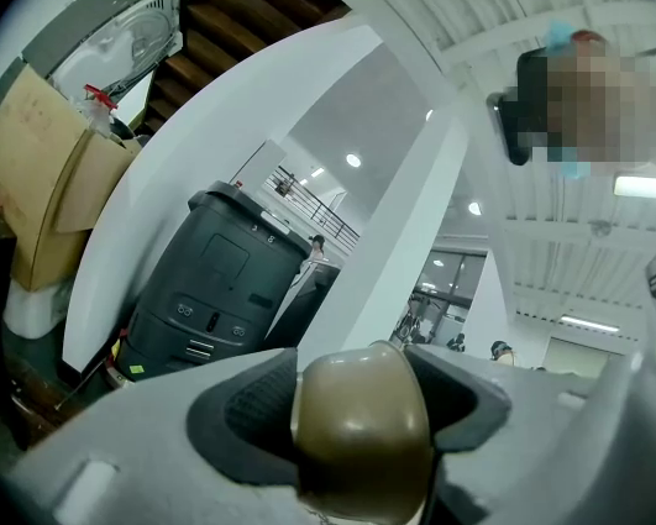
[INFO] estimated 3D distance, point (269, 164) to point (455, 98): 1.76 meters
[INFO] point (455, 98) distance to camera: 0.84 meters
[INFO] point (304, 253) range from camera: 0.87 meters
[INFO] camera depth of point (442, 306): 5.51 meters
